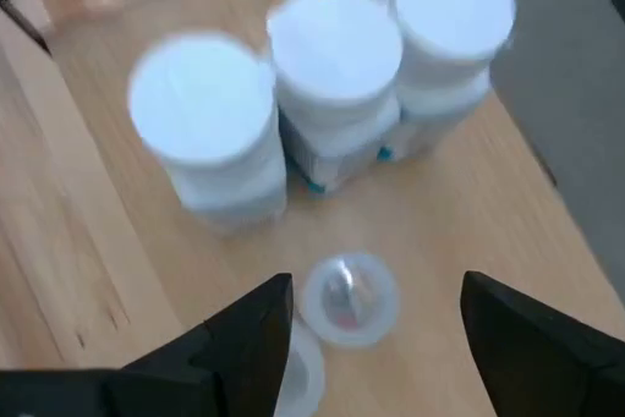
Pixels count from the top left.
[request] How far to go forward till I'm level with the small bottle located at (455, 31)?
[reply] That'd be 40 millimeters.
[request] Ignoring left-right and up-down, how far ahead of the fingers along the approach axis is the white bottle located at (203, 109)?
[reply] 16 millimeters along the approach axis.
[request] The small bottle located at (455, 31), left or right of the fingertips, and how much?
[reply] Estimate: 25 millimeters to the right.
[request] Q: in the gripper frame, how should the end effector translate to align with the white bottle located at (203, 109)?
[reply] Shift it 48 millimeters to the left and 47 millimeters up.
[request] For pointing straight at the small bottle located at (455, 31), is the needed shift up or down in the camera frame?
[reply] Looks like up.
